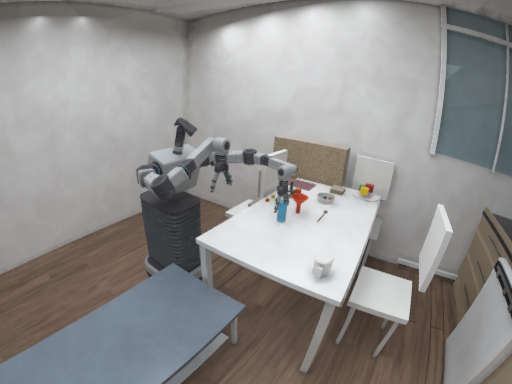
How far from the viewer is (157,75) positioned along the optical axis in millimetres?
2787

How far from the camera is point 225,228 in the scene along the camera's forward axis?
1.482 metres

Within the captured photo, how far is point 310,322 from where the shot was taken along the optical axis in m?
1.675

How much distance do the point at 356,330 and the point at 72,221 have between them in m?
3.070

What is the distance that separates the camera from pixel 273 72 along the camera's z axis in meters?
2.500

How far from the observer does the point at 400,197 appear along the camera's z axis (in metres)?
2.149

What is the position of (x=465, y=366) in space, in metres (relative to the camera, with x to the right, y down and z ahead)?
(1.306, 1.087, 0.847)

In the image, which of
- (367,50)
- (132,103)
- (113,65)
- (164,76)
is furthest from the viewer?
(164,76)

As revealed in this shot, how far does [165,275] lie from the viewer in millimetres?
1469

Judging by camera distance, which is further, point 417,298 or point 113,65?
point 113,65

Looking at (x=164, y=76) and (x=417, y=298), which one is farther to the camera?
(x=164, y=76)

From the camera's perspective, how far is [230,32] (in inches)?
102.76

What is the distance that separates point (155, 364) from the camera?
2.863 feet

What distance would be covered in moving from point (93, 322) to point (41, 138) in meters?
1.946

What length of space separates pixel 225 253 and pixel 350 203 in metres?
1.186

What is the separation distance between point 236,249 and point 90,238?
7.226ft

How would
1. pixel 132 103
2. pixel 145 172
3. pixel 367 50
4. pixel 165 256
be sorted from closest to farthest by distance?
pixel 145 172
pixel 165 256
pixel 367 50
pixel 132 103

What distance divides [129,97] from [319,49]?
2.232 meters

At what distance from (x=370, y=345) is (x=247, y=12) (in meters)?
3.545

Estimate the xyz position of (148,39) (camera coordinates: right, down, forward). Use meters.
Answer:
(-1.350, -1.916, 2.474)

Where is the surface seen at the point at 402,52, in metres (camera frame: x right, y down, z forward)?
(1.343, -1.278, 1.722)

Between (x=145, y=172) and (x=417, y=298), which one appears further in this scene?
(x=417, y=298)

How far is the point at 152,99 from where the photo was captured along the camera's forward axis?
9.344ft
